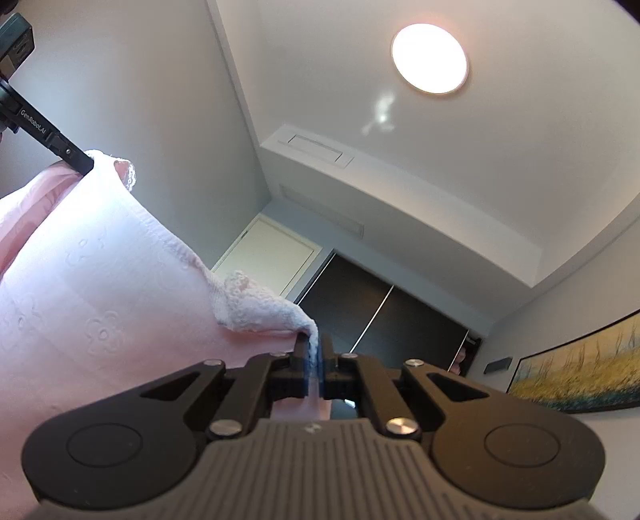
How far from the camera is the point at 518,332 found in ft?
6.010

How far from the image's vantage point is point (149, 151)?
5.737ft

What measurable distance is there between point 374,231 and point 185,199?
1630 mm

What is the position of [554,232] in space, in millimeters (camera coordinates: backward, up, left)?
(-1627, 300, -1704)

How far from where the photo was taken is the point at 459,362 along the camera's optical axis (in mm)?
2557

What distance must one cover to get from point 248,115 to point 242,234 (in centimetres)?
129.1

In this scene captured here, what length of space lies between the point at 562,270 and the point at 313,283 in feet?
7.182

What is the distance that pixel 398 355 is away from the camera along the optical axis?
2.635 m

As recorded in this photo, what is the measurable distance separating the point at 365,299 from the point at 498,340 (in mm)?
1314

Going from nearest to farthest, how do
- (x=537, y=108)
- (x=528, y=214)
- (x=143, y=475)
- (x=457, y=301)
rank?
(x=143, y=475) < (x=537, y=108) < (x=528, y=214) < (x=457, y=301)

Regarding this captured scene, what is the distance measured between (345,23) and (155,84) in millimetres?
1293

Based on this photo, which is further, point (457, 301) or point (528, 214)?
point (457, 301)

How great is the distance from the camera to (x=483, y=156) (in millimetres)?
1646

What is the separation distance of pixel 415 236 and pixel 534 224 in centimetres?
95.6

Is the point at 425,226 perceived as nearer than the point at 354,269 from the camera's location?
Yes

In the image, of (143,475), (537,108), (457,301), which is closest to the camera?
(143,475)

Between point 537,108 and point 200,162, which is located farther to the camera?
point 200,162

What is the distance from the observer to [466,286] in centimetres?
232.3

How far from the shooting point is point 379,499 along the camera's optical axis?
0.038 m

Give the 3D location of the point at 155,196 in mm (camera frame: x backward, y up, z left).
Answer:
(-1995, 589, 1212)

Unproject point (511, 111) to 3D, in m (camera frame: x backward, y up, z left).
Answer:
(-1.259, 0.931, -1.116)

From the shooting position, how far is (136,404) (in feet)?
0.192

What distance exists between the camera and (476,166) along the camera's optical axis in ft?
5.734
